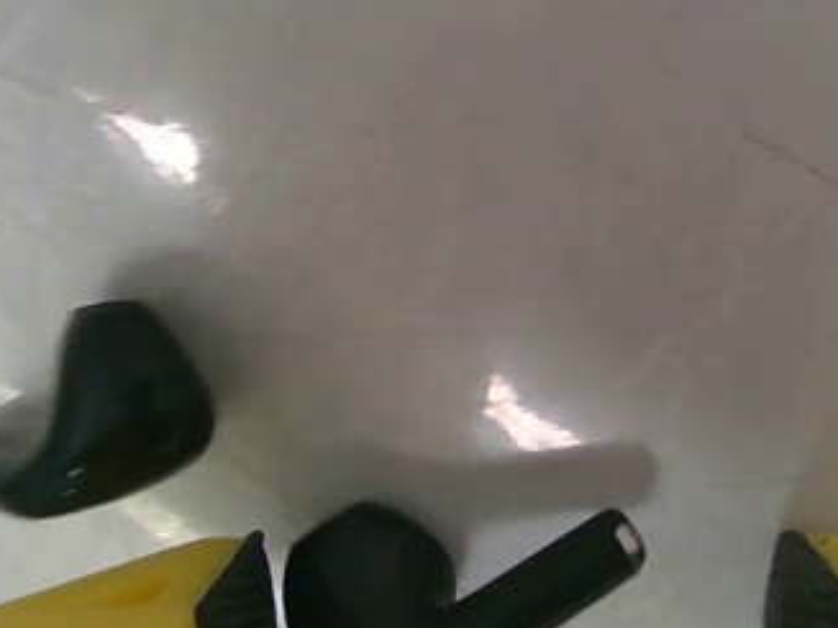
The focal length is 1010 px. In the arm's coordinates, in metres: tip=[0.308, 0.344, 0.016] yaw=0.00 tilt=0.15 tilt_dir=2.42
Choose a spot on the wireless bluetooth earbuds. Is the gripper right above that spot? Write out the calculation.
Wireless bluetooth earbuds: at (370, 603)
Where the gripper would land: (521, 588)
Offset right in the picture ≈ -0.012 m
Offset up in the picture ≈ 0.003 m
Picture right, in the arm's axes = (cos(yaw), sin(yaw)) = (cos(0.00), sin(0.00)) = (1.000, 0.000)
Picture up, in the arm's axes = (-sin(yaw), cos(yaw)) = (0.000, 1.000)
Move = offset right · picture right + offset up · picture up = -0.012 · (1.000, 0.000) + 0.003 · (0.000, 1.000) = (-0.012, 0.003) m
Goal = tip + move = (0.308, 0.344) + (-0.012, 0.003) = (0.296, 0.347) m
Length of the move = √((-0.012)² + 0.003²) = 0.012 m
Lined up (within 0.02 m)? 0.012 < 0.02, so yes
